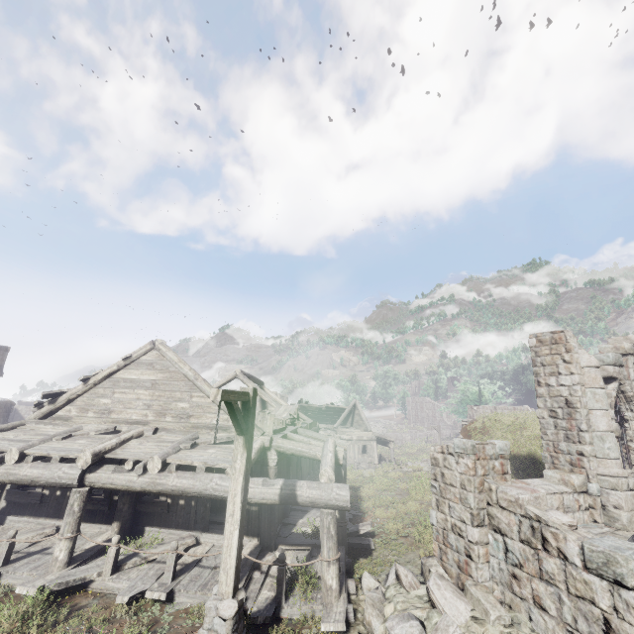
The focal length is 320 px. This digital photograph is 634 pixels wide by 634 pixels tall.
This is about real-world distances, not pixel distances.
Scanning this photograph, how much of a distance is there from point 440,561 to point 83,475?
9301 millimetres

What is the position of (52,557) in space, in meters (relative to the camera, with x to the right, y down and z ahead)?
(-6.44, 5.86, 7.73)

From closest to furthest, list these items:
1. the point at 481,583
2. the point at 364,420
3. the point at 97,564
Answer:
the point at 481,583
the point at 97,564
the point at 364,420

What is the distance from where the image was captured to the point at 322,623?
6465 millimetres

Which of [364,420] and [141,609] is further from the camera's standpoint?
[364,420]

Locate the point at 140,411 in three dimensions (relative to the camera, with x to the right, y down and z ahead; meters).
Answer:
(-6.31, 3.38, 11.32)

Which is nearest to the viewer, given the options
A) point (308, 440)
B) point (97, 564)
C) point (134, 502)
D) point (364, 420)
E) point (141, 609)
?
point (141, 609)

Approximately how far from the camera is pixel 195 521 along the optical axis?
989 centimetres

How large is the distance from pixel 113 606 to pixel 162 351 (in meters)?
7.11

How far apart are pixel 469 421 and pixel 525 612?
1465cm

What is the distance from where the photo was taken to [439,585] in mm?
6676

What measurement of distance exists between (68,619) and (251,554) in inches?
159

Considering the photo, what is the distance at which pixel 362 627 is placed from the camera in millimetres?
6812

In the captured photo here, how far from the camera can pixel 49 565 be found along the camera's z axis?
7.95 m

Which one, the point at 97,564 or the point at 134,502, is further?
the point at 134,502

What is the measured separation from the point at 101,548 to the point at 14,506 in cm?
427

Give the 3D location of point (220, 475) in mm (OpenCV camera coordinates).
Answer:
(-2568, 4202, 8430)

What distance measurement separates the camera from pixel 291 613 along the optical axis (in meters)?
7.04

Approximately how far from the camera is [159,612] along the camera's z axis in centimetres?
695

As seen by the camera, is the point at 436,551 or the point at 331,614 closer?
the point at 331,614

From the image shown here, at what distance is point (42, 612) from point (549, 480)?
41.6ft

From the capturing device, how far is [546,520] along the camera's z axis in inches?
232

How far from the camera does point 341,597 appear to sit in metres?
7.25
